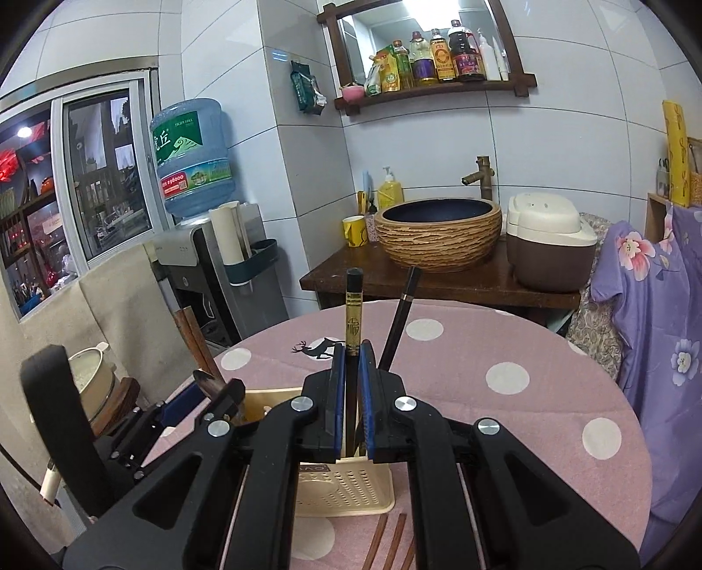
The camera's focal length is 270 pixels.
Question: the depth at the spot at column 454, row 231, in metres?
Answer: 0.591 metres.

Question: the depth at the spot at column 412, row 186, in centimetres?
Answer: 98.9 centimetres.

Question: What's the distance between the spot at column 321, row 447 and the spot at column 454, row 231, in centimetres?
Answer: 60.7 centimetres.

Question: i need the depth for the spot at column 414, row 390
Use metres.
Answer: 0.363 metres.

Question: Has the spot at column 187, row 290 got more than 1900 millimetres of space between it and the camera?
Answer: No.

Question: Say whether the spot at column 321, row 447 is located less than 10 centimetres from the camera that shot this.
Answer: Yes.

